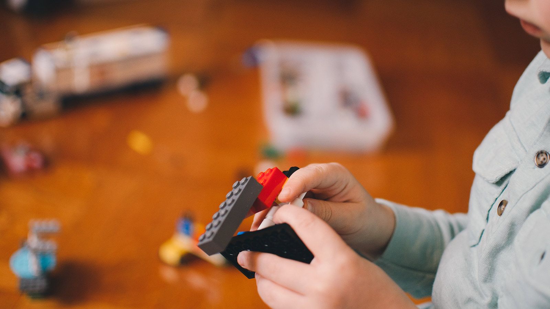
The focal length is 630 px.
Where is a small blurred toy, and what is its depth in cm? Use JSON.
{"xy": [35, 259], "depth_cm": 55.2}
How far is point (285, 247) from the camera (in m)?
0.35
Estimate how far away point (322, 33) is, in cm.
101.3
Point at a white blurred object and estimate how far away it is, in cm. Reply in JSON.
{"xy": [321, 96], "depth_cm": 84.1}
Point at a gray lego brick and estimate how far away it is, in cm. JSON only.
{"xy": [229, 215], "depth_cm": 35.9}
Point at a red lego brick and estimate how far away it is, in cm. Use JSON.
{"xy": [269, 189], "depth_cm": 37.3}
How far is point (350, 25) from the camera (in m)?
1.05
